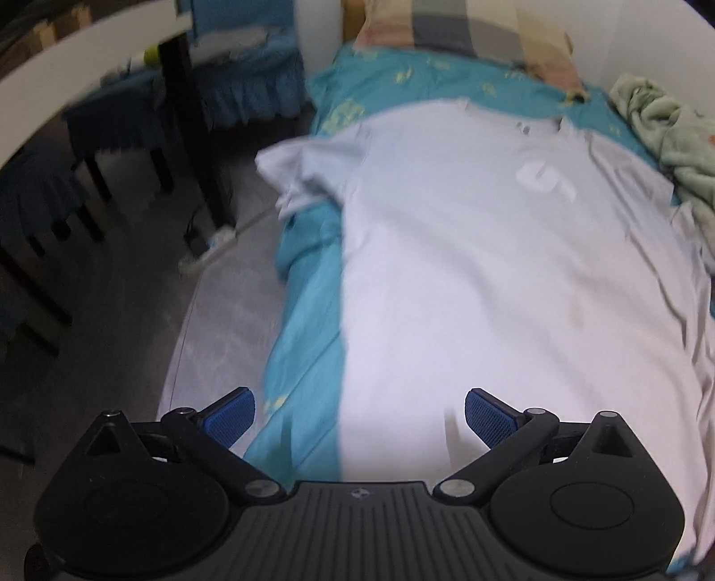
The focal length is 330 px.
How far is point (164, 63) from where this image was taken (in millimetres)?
420

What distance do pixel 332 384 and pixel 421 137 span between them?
319mm

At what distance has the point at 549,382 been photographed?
0.23 meters

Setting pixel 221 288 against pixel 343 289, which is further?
pixel 221 288

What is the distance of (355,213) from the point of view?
306 millimetres

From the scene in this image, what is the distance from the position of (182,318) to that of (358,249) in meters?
0.61

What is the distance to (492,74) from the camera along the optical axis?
62.0cm

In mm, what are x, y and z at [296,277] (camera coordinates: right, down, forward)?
(-66, -36, 338)

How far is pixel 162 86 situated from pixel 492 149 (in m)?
0.84

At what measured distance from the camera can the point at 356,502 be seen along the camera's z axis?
2.16 inches

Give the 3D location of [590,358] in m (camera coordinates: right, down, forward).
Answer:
(0.202, 0.040, 0.241)

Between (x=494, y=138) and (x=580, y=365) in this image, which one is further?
(x=494, y=138)

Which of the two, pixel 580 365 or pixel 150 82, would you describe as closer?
pixel 580 365

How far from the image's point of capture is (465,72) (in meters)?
0.61

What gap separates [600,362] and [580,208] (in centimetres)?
19.4

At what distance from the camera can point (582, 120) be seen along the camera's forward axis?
58.9 centimetres

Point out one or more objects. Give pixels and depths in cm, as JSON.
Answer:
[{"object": "pale grey T-shirt", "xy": [491, 267], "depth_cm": 28.4}, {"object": "dark table leg", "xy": [196, 148], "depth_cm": 62.4}, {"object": "teal bed sheet", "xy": [309, 322], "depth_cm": 28.4}, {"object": "checked pillow", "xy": [469, 35], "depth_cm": 65.4}]

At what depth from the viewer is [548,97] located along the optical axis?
0.59m
